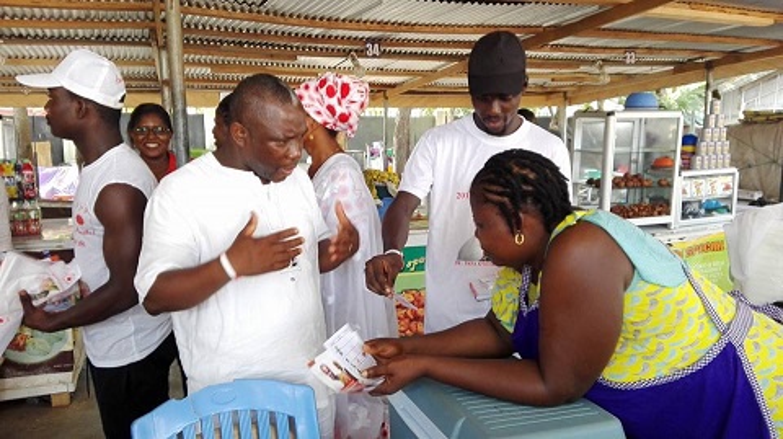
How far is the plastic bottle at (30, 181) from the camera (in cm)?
413.7
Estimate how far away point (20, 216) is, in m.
3.994
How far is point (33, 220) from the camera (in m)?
4.043
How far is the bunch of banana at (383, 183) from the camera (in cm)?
586.7
